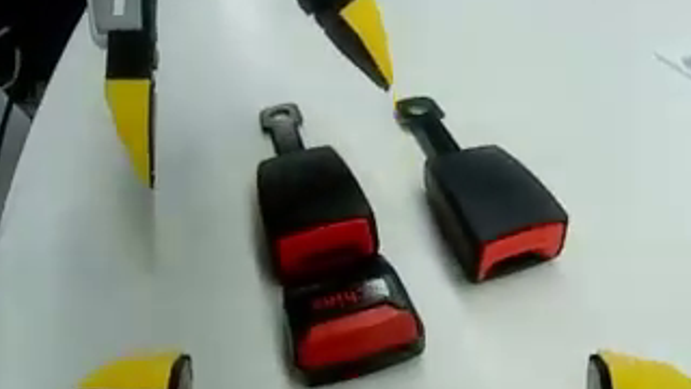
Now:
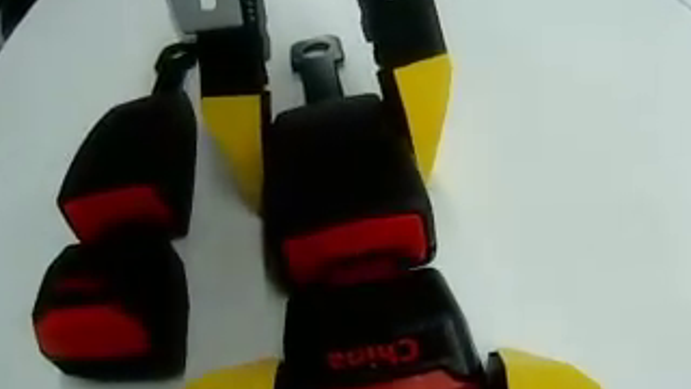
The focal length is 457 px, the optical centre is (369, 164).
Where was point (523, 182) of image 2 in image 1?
[590, 198]
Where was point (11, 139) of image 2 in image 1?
[115, 195]
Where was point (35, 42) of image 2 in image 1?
[86, 102]
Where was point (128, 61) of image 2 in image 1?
[223, 123]
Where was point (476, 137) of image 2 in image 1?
[550, 172]
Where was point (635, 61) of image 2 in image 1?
[633, 110]
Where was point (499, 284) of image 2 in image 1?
[600, 258]
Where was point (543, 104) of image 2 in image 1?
[584, 146]
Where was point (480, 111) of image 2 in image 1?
[546, 154]
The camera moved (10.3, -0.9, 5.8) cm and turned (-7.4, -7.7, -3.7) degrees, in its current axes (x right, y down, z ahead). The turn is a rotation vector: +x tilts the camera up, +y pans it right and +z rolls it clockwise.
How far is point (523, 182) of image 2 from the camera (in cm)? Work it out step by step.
Match in image 1: (590, 198)
Lens distortion: too large to triangulate
Estimated depth ≈ 17.5 cm
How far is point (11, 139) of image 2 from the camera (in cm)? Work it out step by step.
Match in image 1: (115, 195)
Lens distortion: too large to triangulate
Estimated depth ≈ 23.1 cm
